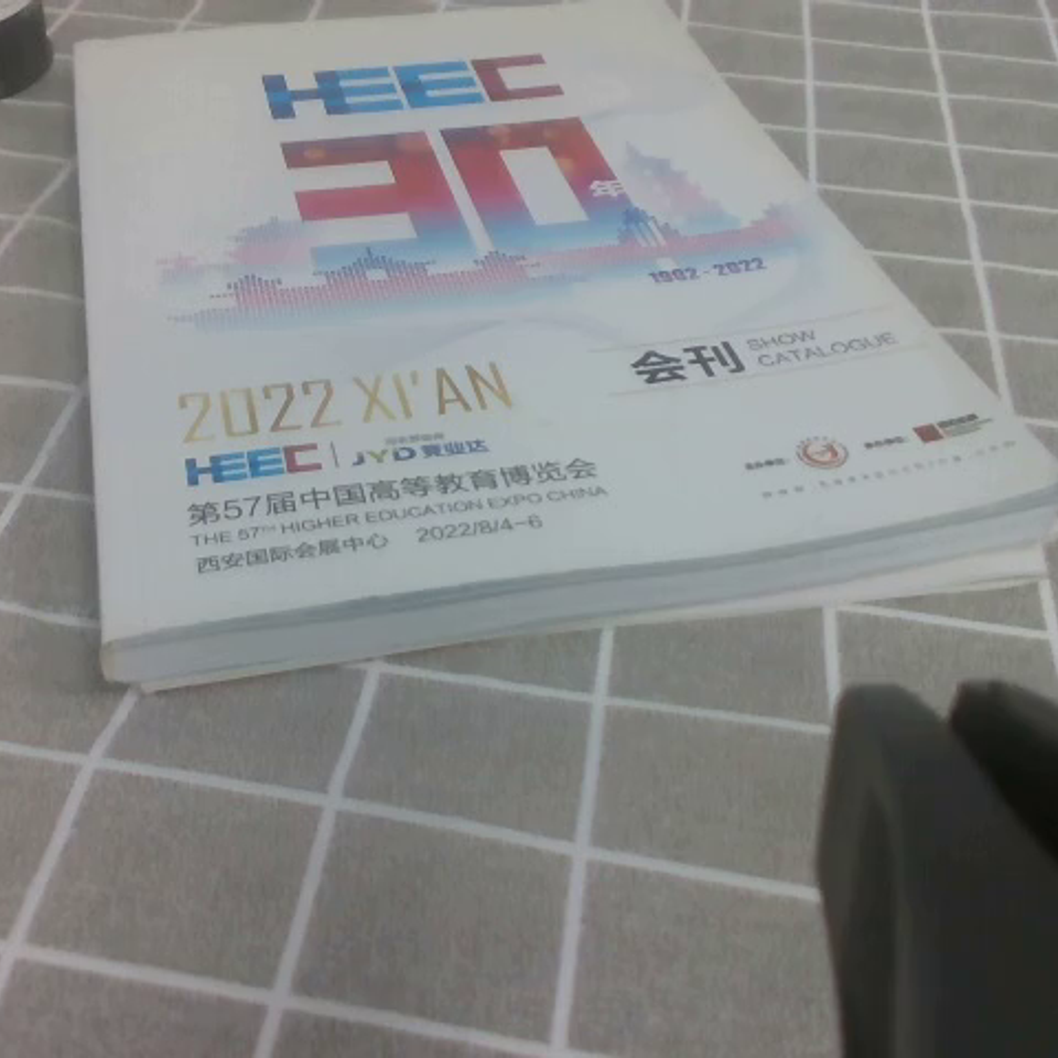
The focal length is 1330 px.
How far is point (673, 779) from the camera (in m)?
0.262
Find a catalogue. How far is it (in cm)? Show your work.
Position in the image: (463, 329)
Edge pixels: (89, 369), (896, 288)
Apparent size = √((896 − 89)² + (369 − 288)²) = 811 px
Actual size ≈ 21.2 cm
Depth = focal length × actual size ÷ apparent size = 1330 × 21.2 ÷ 811 = 34.8 cm
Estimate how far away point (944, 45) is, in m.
0.523
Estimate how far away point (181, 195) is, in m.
0.396
